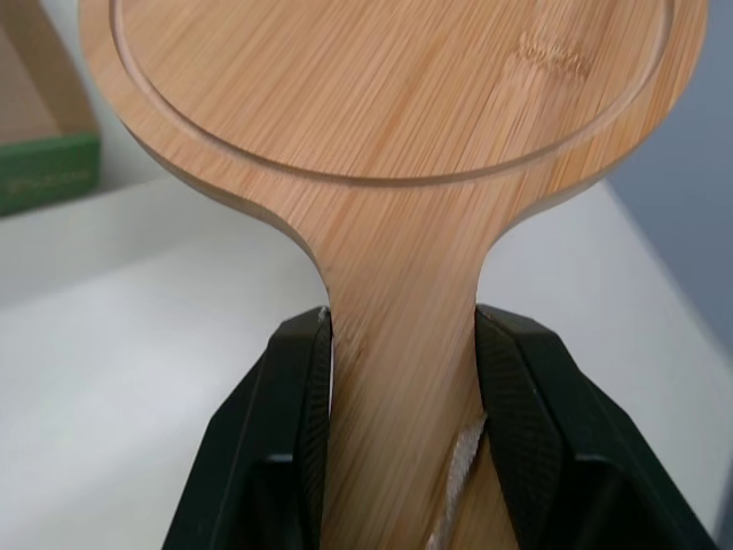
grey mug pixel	Not in this picture.
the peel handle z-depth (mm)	92
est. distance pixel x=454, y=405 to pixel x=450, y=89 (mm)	85
